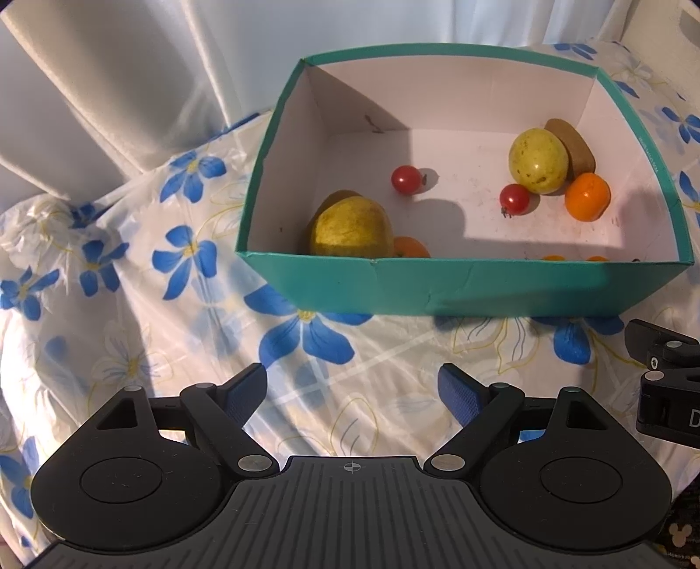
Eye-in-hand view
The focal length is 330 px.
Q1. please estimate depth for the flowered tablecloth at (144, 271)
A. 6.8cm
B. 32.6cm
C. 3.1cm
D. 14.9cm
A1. B. 32.6cm

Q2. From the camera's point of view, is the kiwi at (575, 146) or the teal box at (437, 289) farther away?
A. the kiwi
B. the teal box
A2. A. the kiwi

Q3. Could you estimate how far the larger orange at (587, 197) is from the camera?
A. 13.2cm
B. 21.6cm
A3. B. 21.6cm

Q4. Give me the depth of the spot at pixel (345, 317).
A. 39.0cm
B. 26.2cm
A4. B. 26.2cm

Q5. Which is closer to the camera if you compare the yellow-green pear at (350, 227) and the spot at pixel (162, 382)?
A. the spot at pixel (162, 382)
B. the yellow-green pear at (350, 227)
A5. B. the yellow-green pear at (350, 227)

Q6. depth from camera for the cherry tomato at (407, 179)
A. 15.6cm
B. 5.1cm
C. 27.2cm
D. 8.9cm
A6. C. 27.2cm

